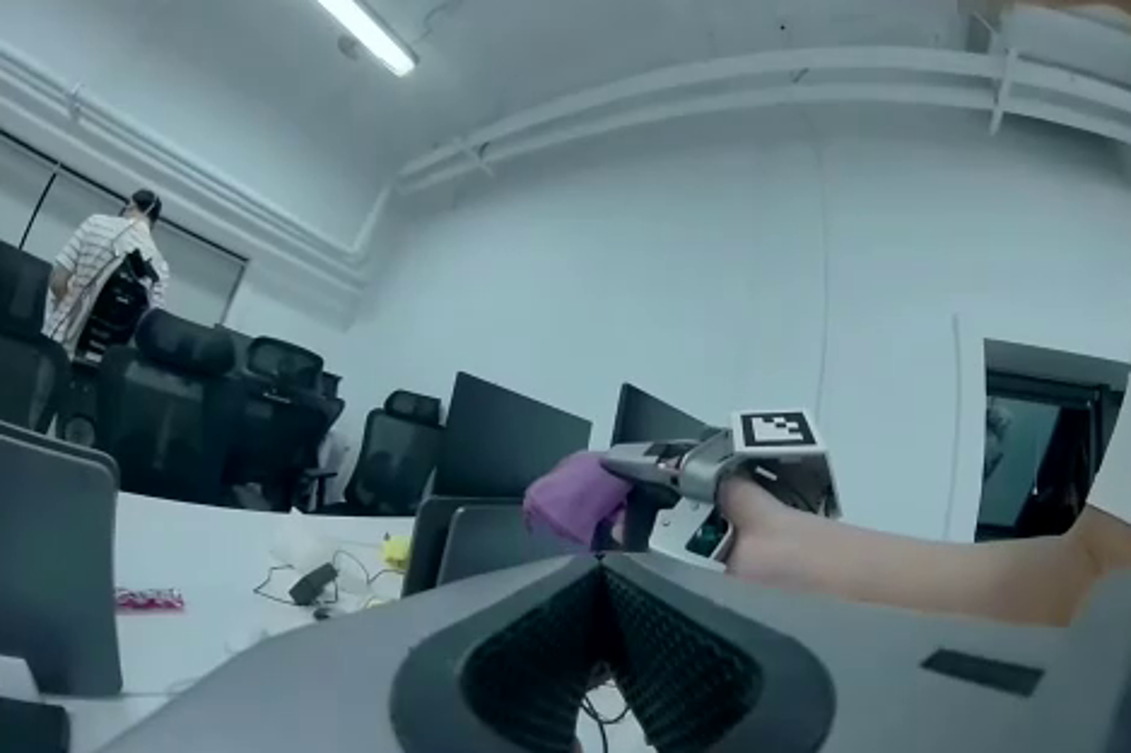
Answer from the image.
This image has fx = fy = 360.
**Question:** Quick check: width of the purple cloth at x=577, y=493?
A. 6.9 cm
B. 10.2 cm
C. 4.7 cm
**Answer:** A.

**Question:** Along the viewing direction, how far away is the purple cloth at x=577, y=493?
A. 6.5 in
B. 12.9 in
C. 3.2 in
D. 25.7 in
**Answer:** B.

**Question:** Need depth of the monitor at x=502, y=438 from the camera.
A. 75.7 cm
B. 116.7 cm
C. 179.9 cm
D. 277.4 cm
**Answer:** A.

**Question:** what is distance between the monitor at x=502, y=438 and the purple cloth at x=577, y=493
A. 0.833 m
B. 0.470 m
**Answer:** B.

